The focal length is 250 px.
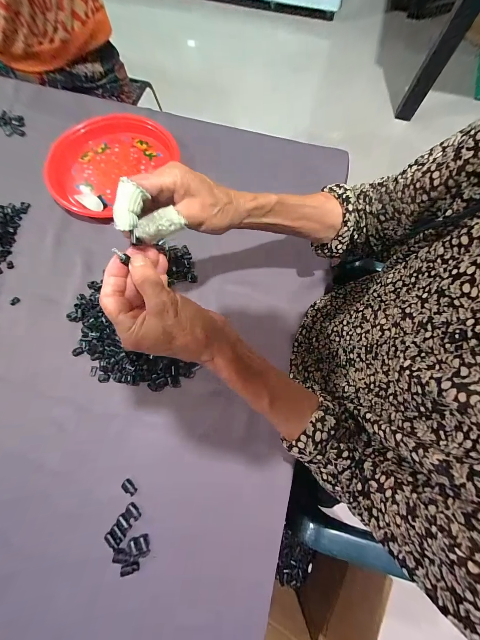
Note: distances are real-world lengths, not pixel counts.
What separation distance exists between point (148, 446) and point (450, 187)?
0.662 meters

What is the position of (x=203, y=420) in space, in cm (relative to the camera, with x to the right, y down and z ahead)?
(-5.2, 14.1, 37.0)

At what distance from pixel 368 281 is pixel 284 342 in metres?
0.179

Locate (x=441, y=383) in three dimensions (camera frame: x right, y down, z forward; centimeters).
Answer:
(14.5, 4.5, 18.1)

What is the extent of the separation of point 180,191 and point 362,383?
274 mm

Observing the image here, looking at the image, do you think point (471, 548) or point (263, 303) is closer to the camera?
point (471, 548)

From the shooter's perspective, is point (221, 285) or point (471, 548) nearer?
point (471, 548)

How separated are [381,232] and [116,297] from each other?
0.319 m

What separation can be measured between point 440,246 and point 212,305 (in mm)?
305

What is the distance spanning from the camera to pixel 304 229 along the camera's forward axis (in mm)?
314

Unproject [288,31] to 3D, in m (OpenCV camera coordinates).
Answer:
(0.315, -1.883, 1.524)

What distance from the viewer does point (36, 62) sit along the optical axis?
1.784 feet

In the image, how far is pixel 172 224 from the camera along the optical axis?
21.6cm

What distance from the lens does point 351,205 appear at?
0.302 metres

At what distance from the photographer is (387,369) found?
251 millimetres

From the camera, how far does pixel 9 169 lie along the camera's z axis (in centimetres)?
49.0

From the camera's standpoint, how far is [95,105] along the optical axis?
519 mm

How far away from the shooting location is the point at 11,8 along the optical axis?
471 millimetres

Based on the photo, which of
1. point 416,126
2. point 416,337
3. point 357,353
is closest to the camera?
point 416,337

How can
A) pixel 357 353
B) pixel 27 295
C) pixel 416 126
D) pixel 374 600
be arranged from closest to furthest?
pixel 357 353
pixel 27 295
pixel 374 600
pixel 416 126

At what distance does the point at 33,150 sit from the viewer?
1.644 feet

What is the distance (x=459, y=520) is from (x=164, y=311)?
0.757 ft

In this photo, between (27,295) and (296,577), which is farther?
(296,577)
